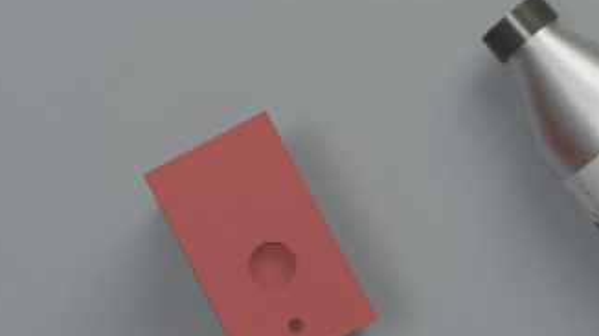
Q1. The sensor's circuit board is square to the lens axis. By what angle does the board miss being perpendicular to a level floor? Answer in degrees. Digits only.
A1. 83

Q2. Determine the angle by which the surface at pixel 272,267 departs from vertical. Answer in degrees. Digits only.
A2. 90

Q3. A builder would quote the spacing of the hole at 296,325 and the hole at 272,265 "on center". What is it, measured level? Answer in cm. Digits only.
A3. 2

